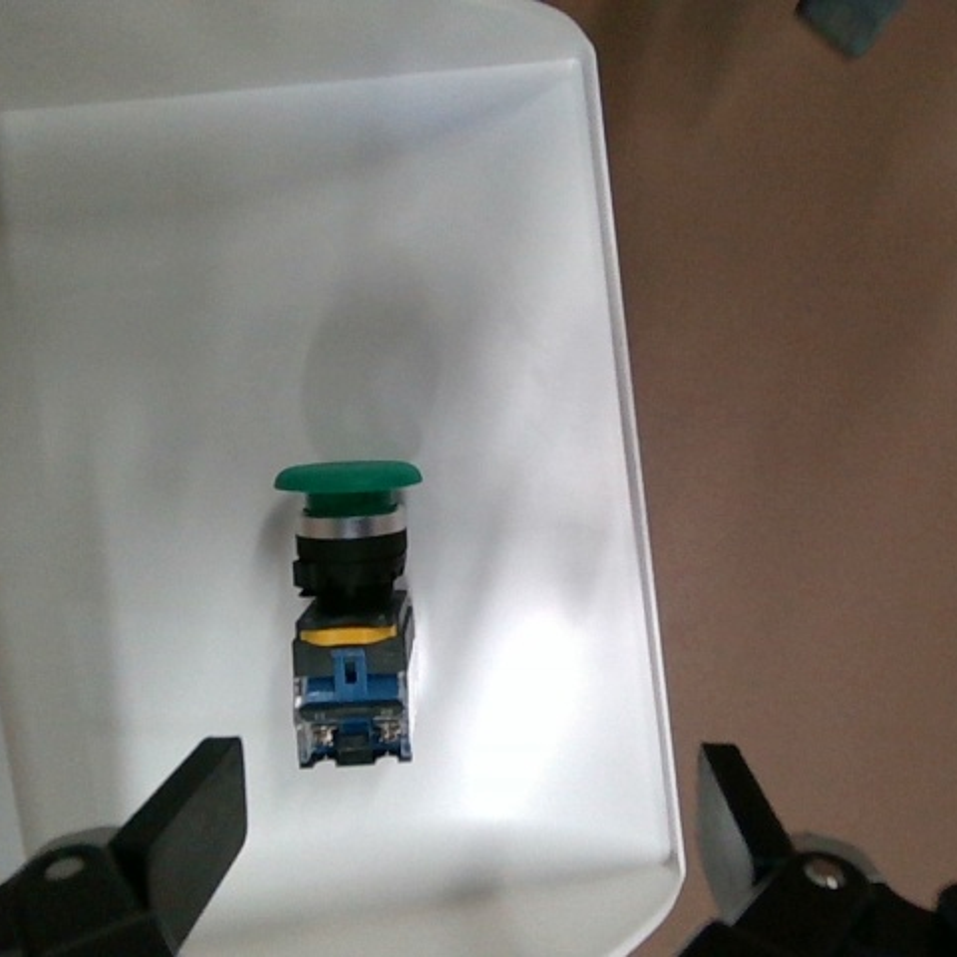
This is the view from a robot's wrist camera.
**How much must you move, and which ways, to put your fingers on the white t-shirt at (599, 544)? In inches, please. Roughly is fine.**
not in frame

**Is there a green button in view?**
yes

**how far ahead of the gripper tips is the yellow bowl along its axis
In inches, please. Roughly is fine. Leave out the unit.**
not in frame

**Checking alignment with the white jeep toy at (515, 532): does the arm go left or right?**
not in the image

